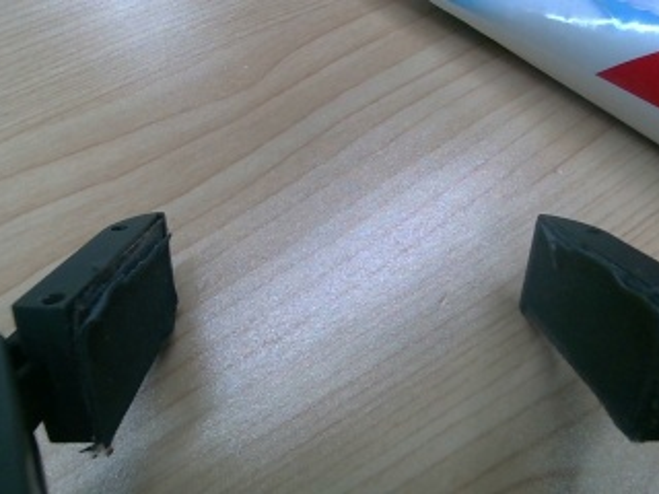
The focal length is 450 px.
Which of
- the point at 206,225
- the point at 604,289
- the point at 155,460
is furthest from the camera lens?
the point at 206,225

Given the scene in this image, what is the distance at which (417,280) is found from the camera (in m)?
0.108

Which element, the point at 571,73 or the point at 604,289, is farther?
the point at 571,73

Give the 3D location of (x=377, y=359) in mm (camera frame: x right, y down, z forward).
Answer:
(11, 25, 100)

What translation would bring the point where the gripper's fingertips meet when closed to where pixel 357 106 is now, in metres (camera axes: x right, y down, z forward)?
(0.000, -0.043, 0.018)

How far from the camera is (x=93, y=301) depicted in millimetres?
65

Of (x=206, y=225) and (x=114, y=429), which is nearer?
(x=114, y=429)

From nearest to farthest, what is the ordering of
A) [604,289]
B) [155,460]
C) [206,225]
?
[604,289], [155,460], [206,225]

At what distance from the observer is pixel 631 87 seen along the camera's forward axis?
4.52 inches

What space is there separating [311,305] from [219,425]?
32 millimetres

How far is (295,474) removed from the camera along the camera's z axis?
90mm

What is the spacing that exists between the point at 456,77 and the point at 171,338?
10.9 centimetres

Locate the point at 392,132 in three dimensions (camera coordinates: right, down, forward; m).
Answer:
(0.018, -0.032, 0.126)

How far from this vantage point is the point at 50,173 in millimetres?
117

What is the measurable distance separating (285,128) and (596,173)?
86 mm

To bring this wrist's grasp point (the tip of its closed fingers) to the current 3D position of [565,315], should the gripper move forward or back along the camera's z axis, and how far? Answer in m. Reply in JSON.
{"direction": "back", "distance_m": 0.031}

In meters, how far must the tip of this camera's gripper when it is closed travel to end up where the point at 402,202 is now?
0.018

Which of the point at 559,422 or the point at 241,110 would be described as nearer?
the point at 559,422

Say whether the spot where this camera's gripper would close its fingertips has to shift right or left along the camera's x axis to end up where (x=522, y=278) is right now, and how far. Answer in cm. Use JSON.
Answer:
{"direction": "right", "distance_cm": 3.9}

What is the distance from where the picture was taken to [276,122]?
0.126m

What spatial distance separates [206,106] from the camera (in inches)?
5.03

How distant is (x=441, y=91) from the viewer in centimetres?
13.3

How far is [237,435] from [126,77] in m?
0.106

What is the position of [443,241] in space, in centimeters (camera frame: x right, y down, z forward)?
(2.9, -0.1, 11.2)

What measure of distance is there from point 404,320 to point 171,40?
0.111 meters

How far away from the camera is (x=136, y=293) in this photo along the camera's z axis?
3.01 inches
